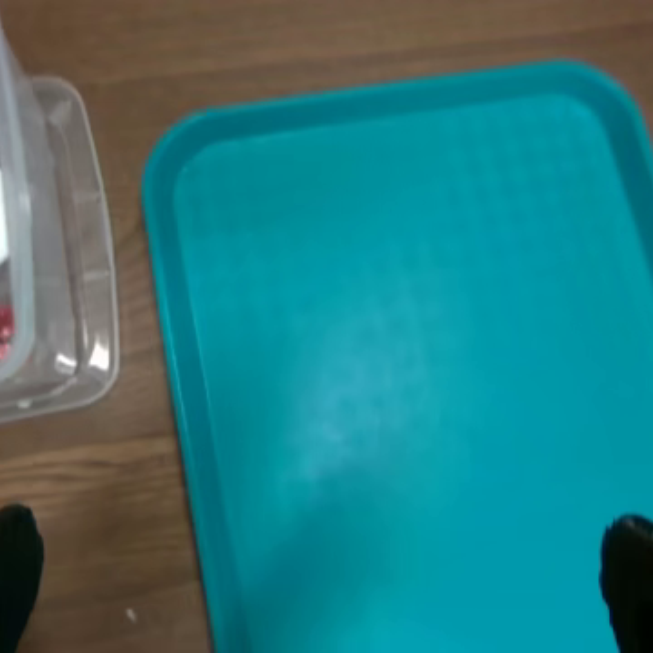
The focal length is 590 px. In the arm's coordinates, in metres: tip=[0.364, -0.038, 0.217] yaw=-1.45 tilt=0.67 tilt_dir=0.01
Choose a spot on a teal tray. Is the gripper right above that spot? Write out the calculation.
Teal tray: at (450, 389)
Spot straight below the gripper: (283, 479)
Gap right in the picture ≈ 0.092 m
Gap up in the picture ≈ 0.049 m
Picture right, in the arm's axes = (cos(yaw), sin(yaw)) = (cos(-1.45), sin(-1.45)) = (0.121, -0.993)
Picture up, in the arm's axes = (-sin(yaw), cos(yaw)) = (0.993, 0.121)
Move = gap right × picture right + gap up × picture up = 0.092 × (0.121, -0.993) + 0.049 × (0.993, 0.121) = (0.060, -0.085) m
Goal = tip + move = (0.364, -0.038) + (0.060, -0.085) = (0.424, -0.123) m
Distance to move = √(0.060² + (-0.085)²) = 0.104 m
Lined up (within 0.02 m)? 0.104 ≥ 0.02, so no
